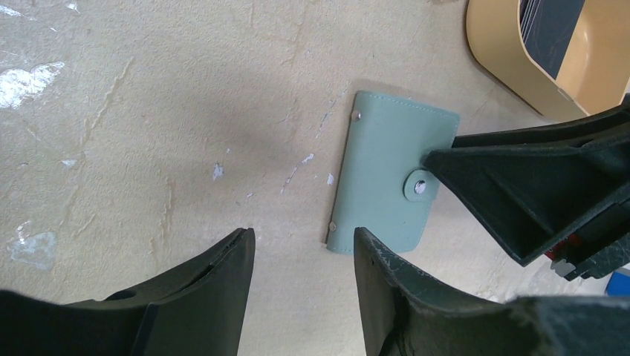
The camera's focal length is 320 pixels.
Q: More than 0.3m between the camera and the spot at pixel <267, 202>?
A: no
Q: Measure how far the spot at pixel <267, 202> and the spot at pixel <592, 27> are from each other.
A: 0.341m
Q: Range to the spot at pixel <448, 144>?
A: 0.215m
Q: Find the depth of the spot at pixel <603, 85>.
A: 0.296m
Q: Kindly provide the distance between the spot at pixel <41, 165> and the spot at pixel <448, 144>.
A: 0.221m
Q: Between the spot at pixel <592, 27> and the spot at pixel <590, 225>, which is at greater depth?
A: the spot at pixel <592, 27>
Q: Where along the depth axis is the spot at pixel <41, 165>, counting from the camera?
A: 0.134m
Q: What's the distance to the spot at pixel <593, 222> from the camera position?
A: 0.155m
